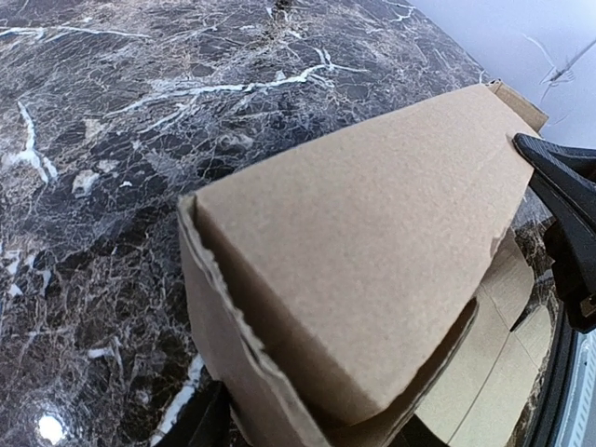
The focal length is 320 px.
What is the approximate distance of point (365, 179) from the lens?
6.8 centimetres

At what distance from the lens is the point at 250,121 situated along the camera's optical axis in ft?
0.625

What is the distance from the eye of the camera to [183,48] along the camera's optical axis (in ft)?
0.659

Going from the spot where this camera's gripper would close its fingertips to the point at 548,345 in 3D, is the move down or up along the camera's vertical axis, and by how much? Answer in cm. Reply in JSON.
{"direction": "down", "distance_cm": 5.5}

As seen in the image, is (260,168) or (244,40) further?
(244,40)

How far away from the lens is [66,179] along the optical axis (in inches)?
5.23

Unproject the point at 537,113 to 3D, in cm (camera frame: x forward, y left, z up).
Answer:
(16.6, -17.2, 7.8)

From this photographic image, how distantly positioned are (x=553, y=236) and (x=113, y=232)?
24.1 cm

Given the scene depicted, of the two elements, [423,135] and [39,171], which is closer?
[423,135]

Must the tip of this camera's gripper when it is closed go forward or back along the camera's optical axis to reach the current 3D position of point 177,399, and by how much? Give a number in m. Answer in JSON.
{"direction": "forward", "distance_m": 0.021}

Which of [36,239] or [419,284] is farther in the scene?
[36,239]

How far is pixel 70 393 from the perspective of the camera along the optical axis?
0.316 feet

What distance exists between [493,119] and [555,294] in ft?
0.838

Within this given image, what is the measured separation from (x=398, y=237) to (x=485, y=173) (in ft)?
0.166

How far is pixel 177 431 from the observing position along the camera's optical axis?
0.206 ft

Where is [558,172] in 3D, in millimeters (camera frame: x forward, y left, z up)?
(95, -107, 21)

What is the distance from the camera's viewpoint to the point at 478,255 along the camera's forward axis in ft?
0.209

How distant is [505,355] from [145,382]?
23.8 cm

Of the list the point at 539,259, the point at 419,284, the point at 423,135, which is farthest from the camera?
the point at 539,259

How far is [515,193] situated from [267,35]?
23.8 centimetres

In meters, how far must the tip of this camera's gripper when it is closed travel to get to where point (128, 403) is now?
0.072

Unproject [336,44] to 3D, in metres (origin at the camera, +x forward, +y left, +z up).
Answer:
(0.276, -0.045, 0.176)

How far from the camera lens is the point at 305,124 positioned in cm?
20.7

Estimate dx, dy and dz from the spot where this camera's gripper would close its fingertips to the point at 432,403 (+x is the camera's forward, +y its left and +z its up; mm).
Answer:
(66, -83, -53)

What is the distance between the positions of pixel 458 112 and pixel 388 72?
0.700ft

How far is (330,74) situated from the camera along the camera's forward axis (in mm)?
246

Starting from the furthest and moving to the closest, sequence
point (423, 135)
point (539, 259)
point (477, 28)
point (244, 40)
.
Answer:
point (477, 28) → point (539, 259) → point (244, 40) → point (423, 135)
